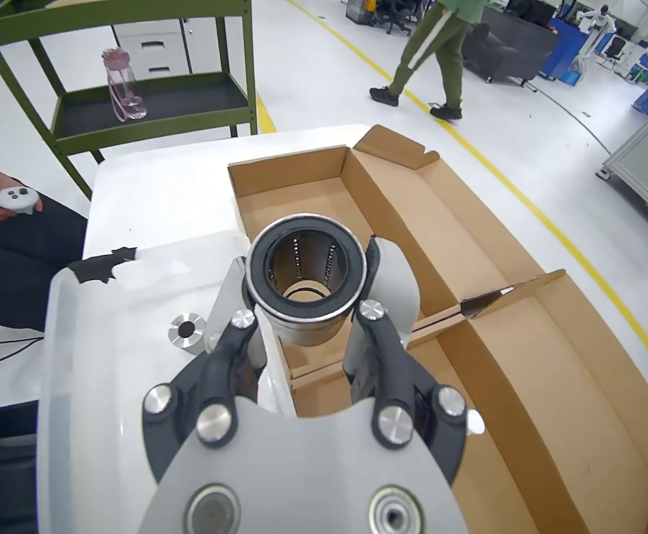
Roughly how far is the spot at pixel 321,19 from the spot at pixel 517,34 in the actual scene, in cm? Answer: About 243.2 centimetres, straight-line.
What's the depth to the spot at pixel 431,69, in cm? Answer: 254.4 centimetres or so.
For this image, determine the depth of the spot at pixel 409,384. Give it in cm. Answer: Roughly 6.7 centimetres from the viewpoint.
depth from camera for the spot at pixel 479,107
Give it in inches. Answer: I'd estimate 84.6 inches.
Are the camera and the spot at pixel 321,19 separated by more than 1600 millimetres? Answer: Yes
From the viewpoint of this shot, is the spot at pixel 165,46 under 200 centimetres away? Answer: Yes
